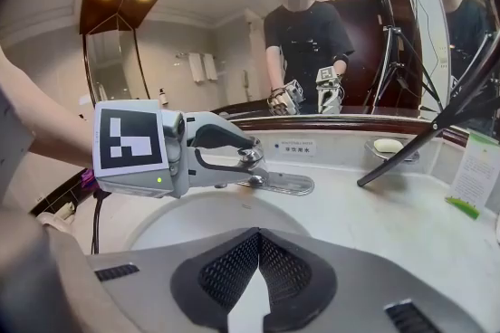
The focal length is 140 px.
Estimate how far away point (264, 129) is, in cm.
36.5
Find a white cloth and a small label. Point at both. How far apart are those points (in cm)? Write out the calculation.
White cloth: at (196, 62), depth ≈ 136.0 cm
Small label: at (304, 148), depth ≈ 34.3 cm
Offset across the image ≈ 142.2 cm
Depth offset = 136.0 − 34.3 = 101.7 cm
Straight-line distance = √(offset across the image² + depth offset²) = √(142.2² + 101.7²) = 174.8 cm
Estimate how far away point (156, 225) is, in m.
0.280
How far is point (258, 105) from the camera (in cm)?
188.1
